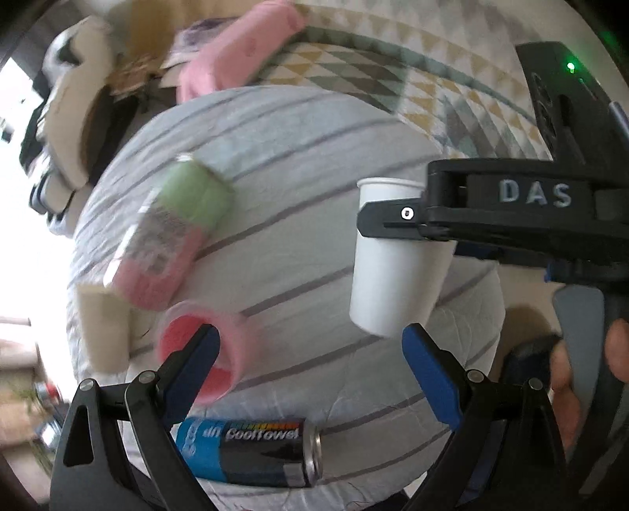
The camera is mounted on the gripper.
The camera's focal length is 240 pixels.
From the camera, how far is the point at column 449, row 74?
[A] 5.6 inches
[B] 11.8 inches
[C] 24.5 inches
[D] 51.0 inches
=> [C] 24.5 inches
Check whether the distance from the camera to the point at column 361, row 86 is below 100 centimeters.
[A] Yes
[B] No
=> [A] Yes
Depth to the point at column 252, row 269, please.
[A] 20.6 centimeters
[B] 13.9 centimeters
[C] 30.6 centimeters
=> [A] 20.6 centimeters
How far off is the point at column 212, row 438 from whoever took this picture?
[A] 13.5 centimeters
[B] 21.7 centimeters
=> [A] 13.5 centimeters
